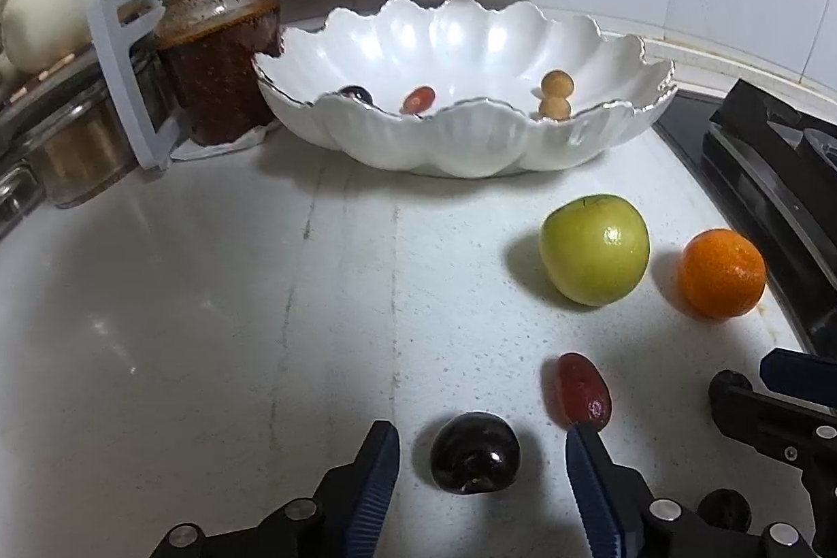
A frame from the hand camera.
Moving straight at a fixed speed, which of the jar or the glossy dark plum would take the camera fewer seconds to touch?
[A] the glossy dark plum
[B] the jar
A
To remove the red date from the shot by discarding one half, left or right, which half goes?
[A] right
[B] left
A
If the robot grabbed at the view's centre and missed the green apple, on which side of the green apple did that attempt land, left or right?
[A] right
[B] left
B
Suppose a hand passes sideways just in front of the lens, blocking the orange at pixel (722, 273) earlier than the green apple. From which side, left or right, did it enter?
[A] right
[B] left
A
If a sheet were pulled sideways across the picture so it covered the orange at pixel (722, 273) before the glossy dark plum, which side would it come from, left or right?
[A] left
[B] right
B
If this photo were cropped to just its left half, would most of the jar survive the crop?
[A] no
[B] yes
B
